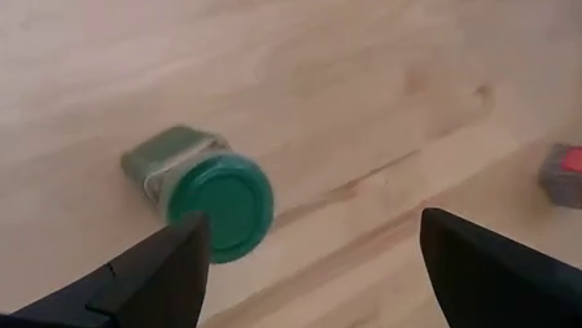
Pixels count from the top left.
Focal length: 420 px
camera-to-point (510, 128) distance: 411 mm.
viewer distance to point (88, 289): 64 mm.
distance from camera to point (257, 258): 297 mm.
point (333, 156) z-depth: 316 mm.
depth of point (191, 112): 259 mm.
dist point (510, 128) to point (257, 258): 279 mm.
closest to lens, point (414, 279) or point (279, 151): Point (279, 151).
